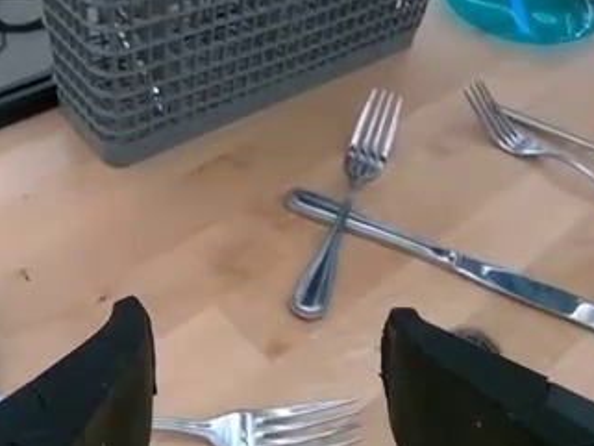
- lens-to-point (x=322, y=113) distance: 0.462 m.
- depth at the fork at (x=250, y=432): 0.280 m.
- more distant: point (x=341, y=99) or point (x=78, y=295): Point (x=341, y=99).
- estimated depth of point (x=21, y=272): 0.318 m.
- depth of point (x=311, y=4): 0.418 m.
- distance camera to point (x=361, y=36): 0.485 m.
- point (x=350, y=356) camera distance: 0.322 m.
